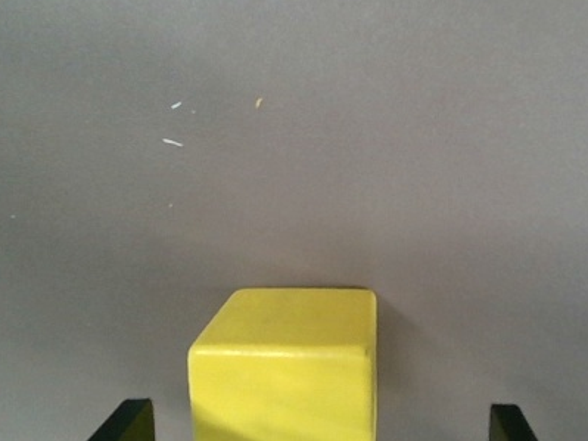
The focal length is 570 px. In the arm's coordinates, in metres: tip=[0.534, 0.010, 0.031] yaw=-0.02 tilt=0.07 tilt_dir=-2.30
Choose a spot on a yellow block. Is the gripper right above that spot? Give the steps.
Yellow block: at (283, 418)
Going straight down, the gripper lands at: (327, 418)
Error right in the picture ≈ -0.010 m
Error up in the picture ≈ 0.008 m
Picture right, in the arm's axes = (cos(yaw), sin(yaw)) = (cos(-0.02), sin(-0.02)) = (1.000, -0.020)
Picture up, in the arm's axes = (-sin(yaw), cos(yaw)) = (0.020, 1.000)
Move = error right * picture right + error up * picture up = -0.010 * (1.000, -0.020) + 0.008 * (0.020, 1.000) = (-0.010, 0.008) m
Goal = tip + move = (0.534, 0.010) + (-0.010, 0.008) = (0.524, 0.018) m
Distance to move = sqrt((-0.010)^2 + 0.008^2) = 0.013 m
Lined up (within 0.02 m)? 0.013 < 0.02, so yes
